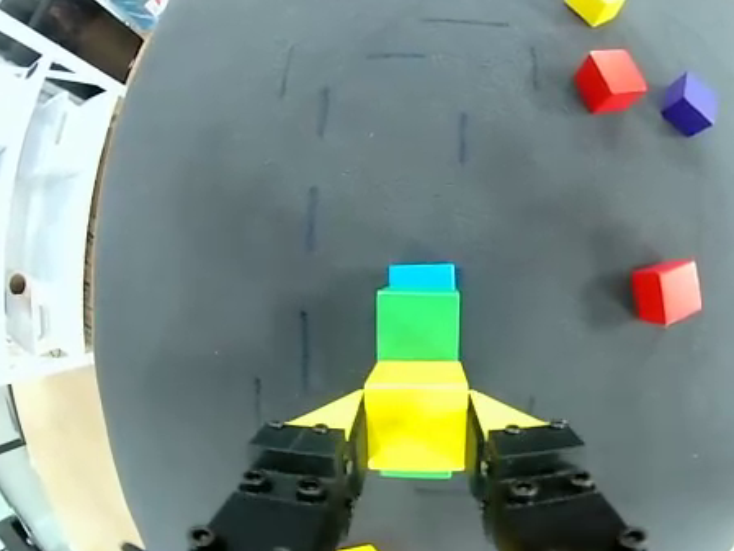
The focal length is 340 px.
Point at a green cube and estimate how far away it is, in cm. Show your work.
Location: (417, 322)
Edges: (376, 324), (458, 324)
Span in pixels = 458 − 376 = 82 px
Actual span ≈ 3.0 cm
Depth = focal length × actual span ÷ span in pixels = 340 × 3.0 ÷ 82 = 12.4 cm
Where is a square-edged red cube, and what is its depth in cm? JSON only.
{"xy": [667, 295], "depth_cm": 14.7}
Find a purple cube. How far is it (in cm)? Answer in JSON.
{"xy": [689, 107], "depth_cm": 15.2}
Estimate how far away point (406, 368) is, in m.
0.11
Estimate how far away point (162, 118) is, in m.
0.20
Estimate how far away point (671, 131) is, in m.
0.18
